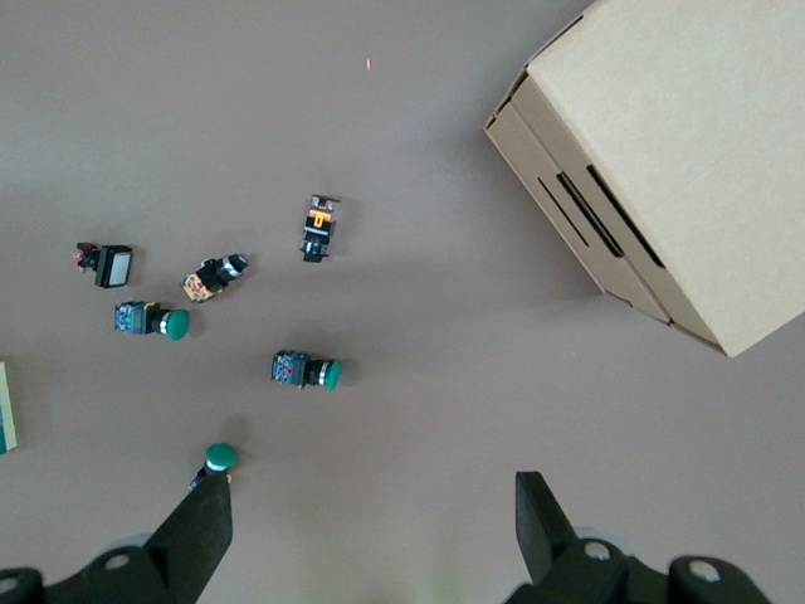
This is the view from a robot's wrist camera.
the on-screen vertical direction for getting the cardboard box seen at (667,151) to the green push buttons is down
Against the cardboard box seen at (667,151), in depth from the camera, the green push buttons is farther.
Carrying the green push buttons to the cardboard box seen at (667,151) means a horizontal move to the right in the frame.
